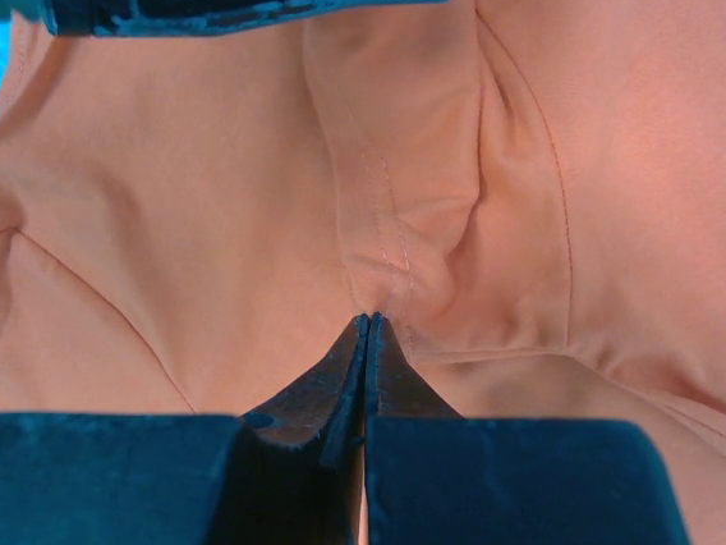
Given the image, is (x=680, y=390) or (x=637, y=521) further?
(x=680, y=390)

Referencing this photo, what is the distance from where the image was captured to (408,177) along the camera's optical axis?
6.53 inches

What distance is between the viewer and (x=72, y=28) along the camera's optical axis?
0.071 meters

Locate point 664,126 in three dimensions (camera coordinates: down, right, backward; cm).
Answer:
(-4.5, 9.3, -14.9)

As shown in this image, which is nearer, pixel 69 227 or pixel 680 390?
pixel 680 390

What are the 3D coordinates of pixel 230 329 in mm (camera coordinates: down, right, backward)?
(24, -56, -215)

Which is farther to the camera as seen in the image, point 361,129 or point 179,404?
point 179,404

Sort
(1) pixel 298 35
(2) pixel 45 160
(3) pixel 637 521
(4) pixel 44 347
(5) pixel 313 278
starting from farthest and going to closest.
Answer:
(4) pixel 44 347 > (2) pixel 45 160 > (5) pixel 313 278 > (1) pixel 298 35 > (3) pixel 637 521

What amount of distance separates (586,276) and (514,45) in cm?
7.9

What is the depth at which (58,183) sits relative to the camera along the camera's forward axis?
0.737ft

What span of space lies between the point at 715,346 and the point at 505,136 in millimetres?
96

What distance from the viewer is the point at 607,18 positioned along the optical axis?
0.148 meters

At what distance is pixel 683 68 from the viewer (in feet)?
0.476

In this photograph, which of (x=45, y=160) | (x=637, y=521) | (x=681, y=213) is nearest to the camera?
(x=637, y=521)

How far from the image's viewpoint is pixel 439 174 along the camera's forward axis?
163mm

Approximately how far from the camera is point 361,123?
0.551 ft

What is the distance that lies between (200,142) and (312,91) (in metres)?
0.054

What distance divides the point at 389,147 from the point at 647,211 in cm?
8.5

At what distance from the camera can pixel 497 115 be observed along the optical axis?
160 millimetres

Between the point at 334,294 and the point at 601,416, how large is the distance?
0.109m

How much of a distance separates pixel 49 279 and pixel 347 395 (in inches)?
8.13

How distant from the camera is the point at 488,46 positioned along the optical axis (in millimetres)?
159

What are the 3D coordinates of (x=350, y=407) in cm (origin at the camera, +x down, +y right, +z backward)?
(2.3, -0.2, -8.5)
